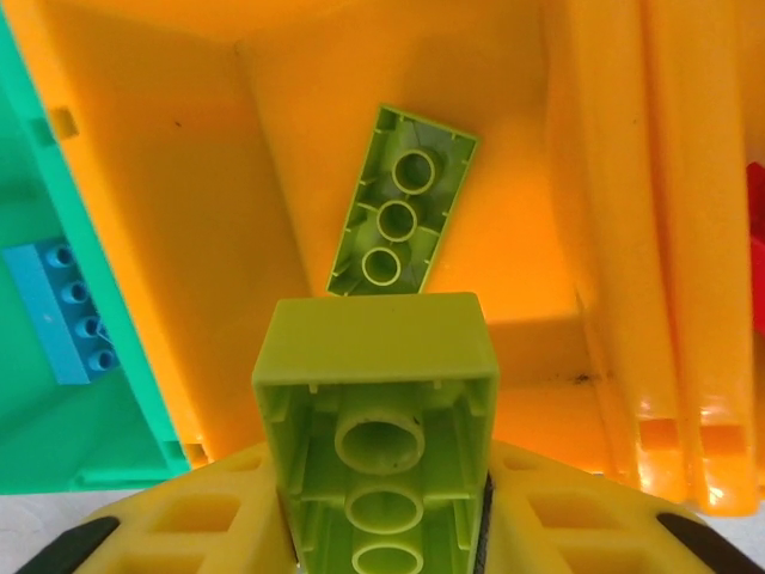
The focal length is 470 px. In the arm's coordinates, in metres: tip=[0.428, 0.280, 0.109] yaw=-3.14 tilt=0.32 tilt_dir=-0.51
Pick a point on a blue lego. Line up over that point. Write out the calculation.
Blue lego: pixel (43, 268)
Where the gripper would land: (384, 465)
Gap right in the picture ~ -0.160 m
Gap up in the picture ~ 0.014 m
Picture right, in the arm's axes = (cos(yaw), sin(yaw)) = (cos(-3.14), sin(-3.14)) = (-1.000, -0.002)
Picture up, in the arm's axes = (-sin(yaw), cos(yaw)) = (0.002, -1.000)
Move = gap right * picture right + gap up * picture up = -0.160 * (-1.000, -0.002) + 0.014 * (0.002, -1.000) = (0.160, -0.014) m
New position = tip + move = (0.428, 0.280) + (0.160, -0.014) = (0.588, 0.266) m
Distance to move = sqrt(0.160**2 + (-0.014)**2) = 0.161 m
Lined up before moving (within 0.02 m)? 0.161 >= 0.02, so no
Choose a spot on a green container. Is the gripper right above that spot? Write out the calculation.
Green container: pixel (99, 435)
Where the gripper would land: (384, 465)
Gap right in the picture ~ -0.164 m
Gap up in the picture ~ -0.073 m, ignoring height (the point only appears above the landing spot because of the viewpoint)
Picture right, in the arm's axes = (cos(yaw), sin(yaw)) = (cos(-3.14), sin(-3.14)) = (-1.000, -0.002)
Picture up, in the arm's axes = (-sin(yaw), cos(yaw)) = (0.002, -1.000)
Move = gap right * picture right + gap up * picture up = -0.164 * (-1.000, -0.002) + (-0.073) * (0.002, -1.000) = (0.164, 0.073) m
New position = tip + move = (0.428, 0.280) + (0.164, 0.073) = (0.592, 0.353) m
Distance to move = sqrt(0.164**2 + 0.073**2) = 0.180 m
Lined up (within 0.02 m)? 0.180 >= 0.02, so no
